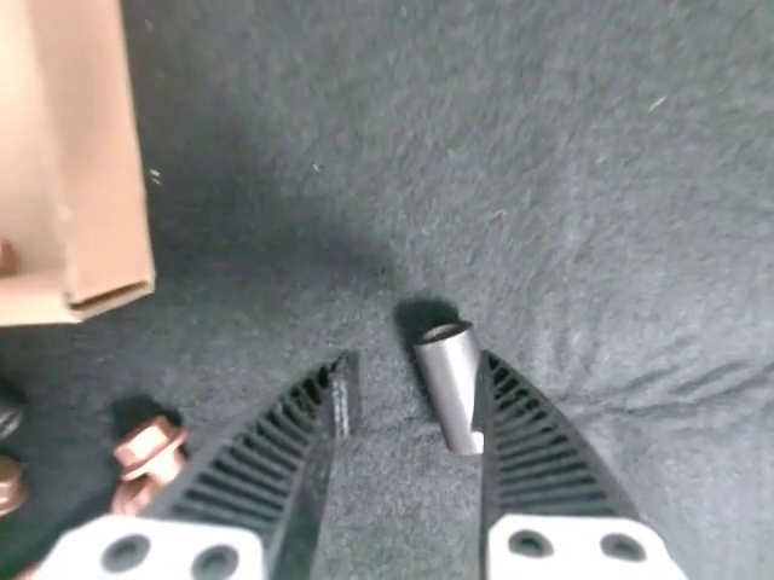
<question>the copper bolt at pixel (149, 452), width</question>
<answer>about 2 centimeters</answer>
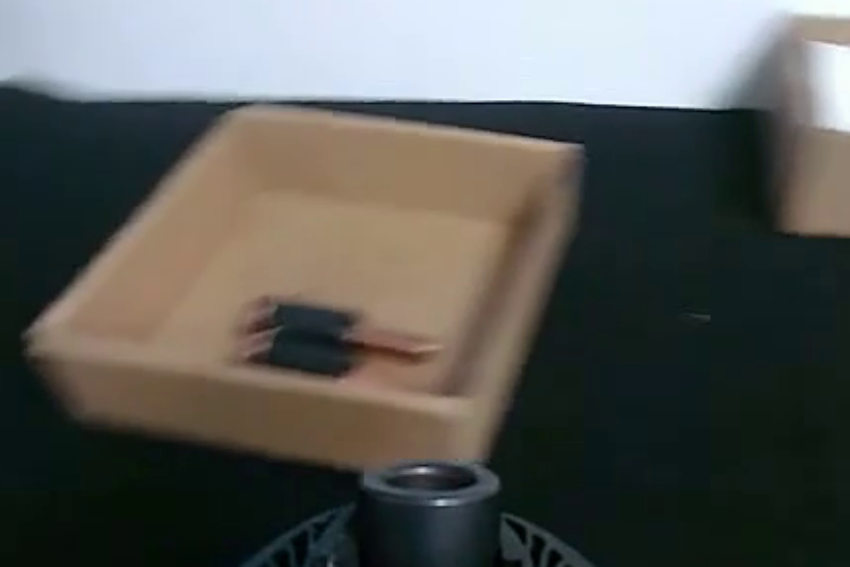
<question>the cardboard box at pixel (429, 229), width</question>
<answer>about 17 centimeters</answer>
